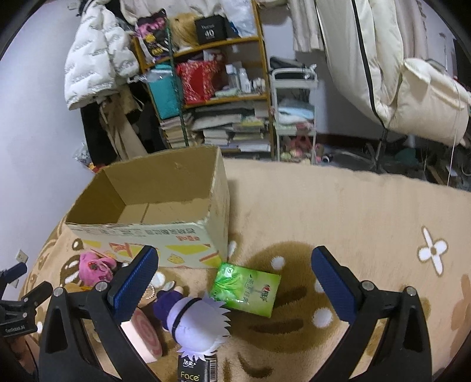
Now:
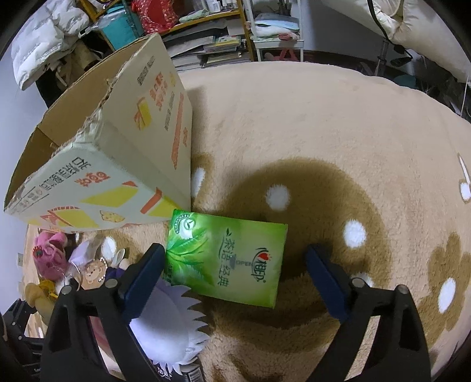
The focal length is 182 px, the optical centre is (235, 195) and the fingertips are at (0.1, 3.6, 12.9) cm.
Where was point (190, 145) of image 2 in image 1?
[228, 224]
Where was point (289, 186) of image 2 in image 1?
[285, 257]
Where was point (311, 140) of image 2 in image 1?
[302, 230]
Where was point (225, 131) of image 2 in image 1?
[250, 219]
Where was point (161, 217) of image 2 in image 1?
[208, 265]
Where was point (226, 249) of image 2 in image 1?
[249, 283]
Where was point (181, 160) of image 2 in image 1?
[225, 234]
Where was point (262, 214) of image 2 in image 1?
[268, 269]
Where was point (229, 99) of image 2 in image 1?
[255, 195]
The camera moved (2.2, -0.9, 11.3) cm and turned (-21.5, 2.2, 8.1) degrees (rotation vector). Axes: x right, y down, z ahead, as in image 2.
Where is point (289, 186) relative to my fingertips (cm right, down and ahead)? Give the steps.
In image 1: (285, 257)
Lens distortion: too large to triangulate
Depth ≈ 14.2 cm
Right of the camera ≈ 4.4 cm
Down from the camera ≈ -0.7 cm
From the fingertips = (right, down, depth) − fingertips = (4.4, -0.7, 14.2) − (0.1, 3.6, 12.9) = (4.3, -4.3, 1.3) cm
Would closing now pinch that exact spot? no
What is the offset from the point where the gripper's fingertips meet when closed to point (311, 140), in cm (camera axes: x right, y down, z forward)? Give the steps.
In image 1: (302, 230)
Lens distortion: small
Corrected for the turn = (302, 230) rotated by (21.5, -2.2, -8.1) degrees = (294, 152)
Disparity in x = 294 − 311 = -17 px
Pixels from centre = 294 − 235 = 59 px
Depth = (focal length × move right − pixels from centre × move ahead) ÷ disparity = (182 × 2.2 − 59 × 11.3) ÷ (-17) = (400.4 − 666.7) ÷ (-17) = -266.3 ÷ (-17) = 15.7 cm
Right of the camera ≈ 7.3 cm
Down from the camera ≈ -5.3 cm
From the fingertips = (right, down, depth) − fingertips = (7.3, -5.3, 15.7) − (0.1, 3.6, 12.9) = (7.2, -8.9, 2.8) cm
Would closing now pinch that exact spot? no
